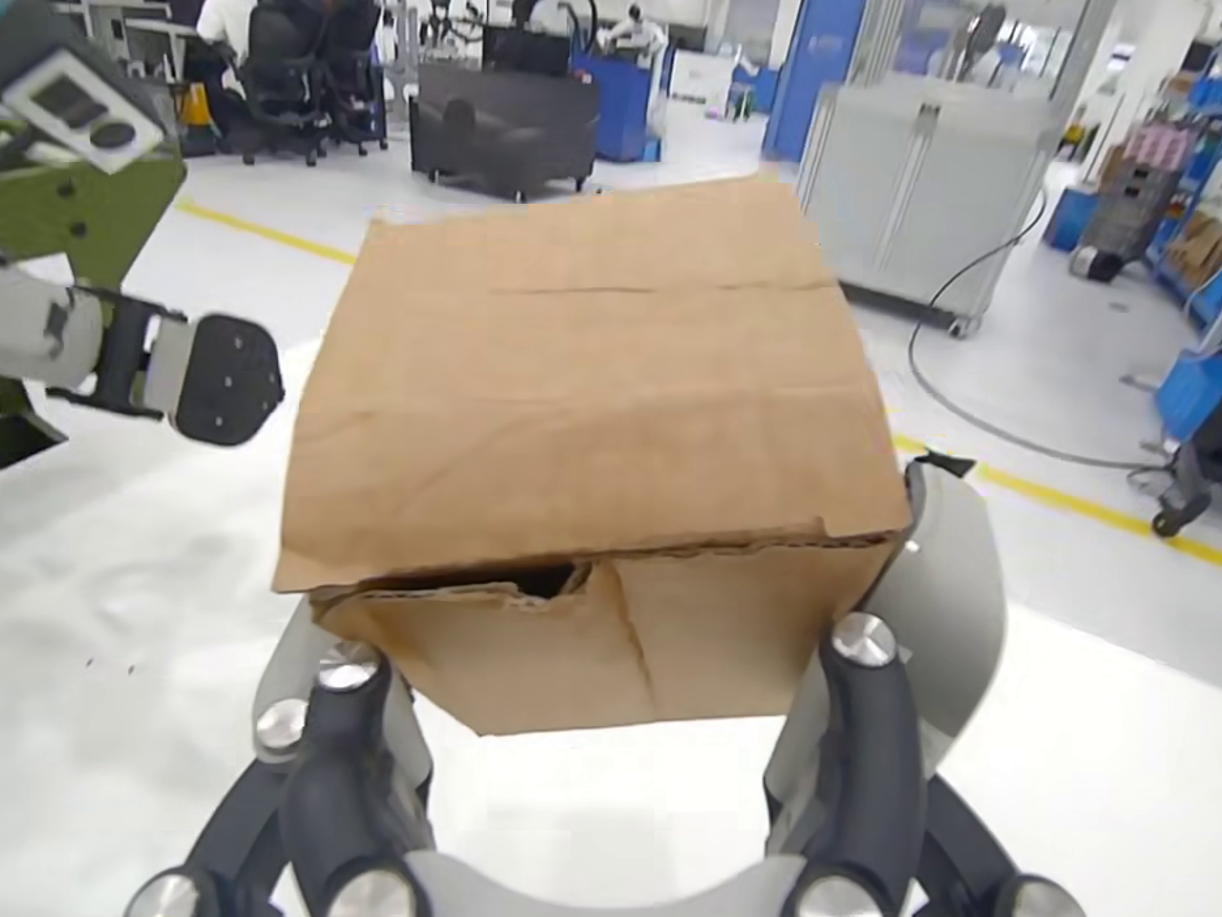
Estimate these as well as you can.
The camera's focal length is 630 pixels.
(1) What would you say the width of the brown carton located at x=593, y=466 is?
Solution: approx. 3.2 in
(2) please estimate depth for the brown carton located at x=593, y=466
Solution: approx. 3.3 in
